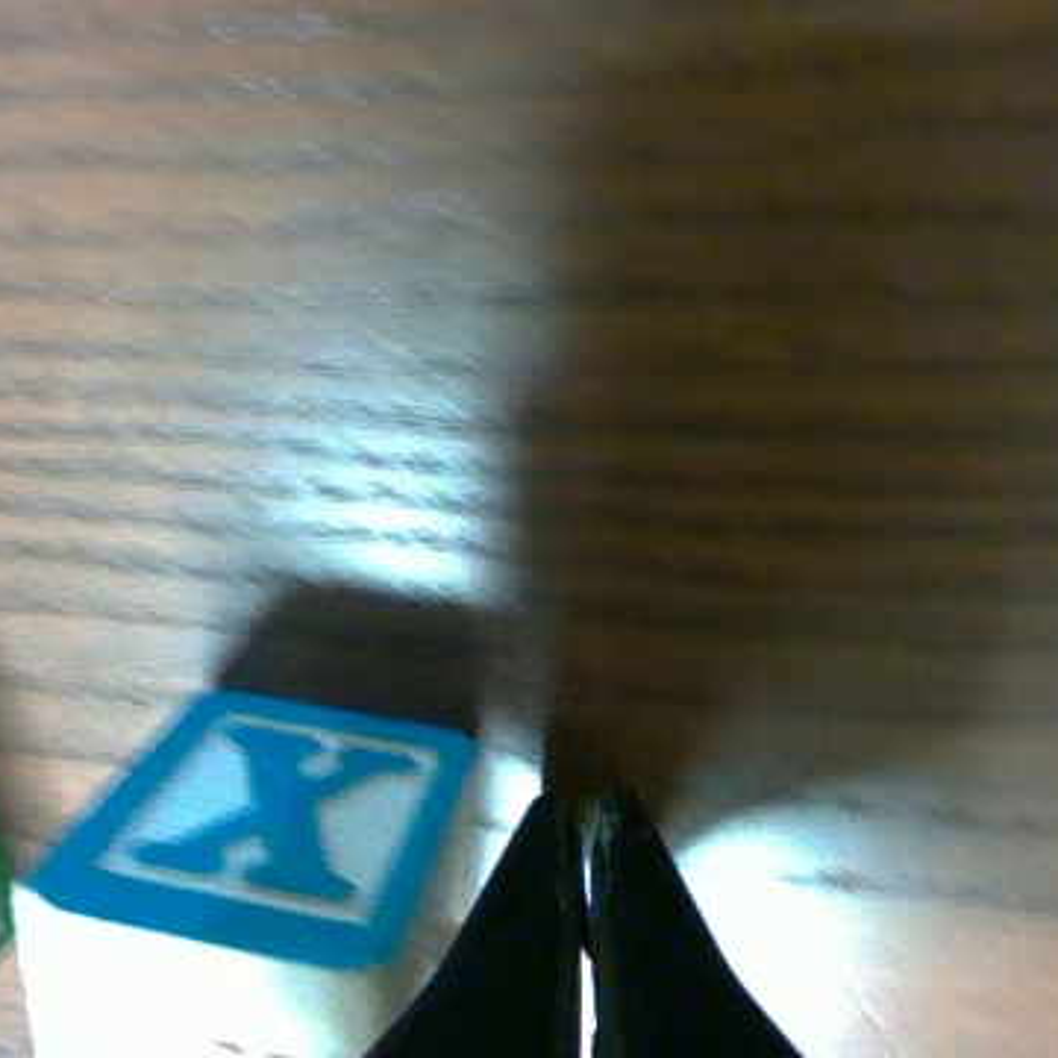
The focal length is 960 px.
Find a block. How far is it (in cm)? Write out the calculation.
Position in the image: (216, 906)
Edges: (36, 874), (427, 874)
Size in pixels = 427 - 36 = 391 px
True size ≈ 3.2 cm
Depth = focal length × true size / size in pixels = 960 × 3.2 / 391 = 7.9 cm
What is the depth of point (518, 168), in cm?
7.5
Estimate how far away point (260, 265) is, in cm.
8.1
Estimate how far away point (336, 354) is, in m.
0.083
